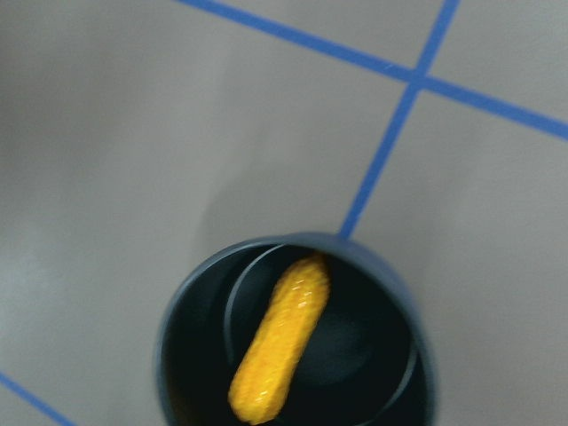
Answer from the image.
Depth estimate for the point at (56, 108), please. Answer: Roughly 37.9 cm.
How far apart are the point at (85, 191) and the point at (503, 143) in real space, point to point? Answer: Roughly 34.6 cm.
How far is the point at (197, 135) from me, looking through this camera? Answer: Roughly 34.0 cm.
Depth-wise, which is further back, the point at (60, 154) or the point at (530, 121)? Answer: The point at (60, 154).
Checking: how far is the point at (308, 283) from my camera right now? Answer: Roughly 28.5 cm.
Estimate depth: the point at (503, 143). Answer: Roughly 27.6 cm.
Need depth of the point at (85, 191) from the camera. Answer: Roughly 37.5 cm.
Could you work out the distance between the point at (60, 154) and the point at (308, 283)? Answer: Roughly 26.5 cm.
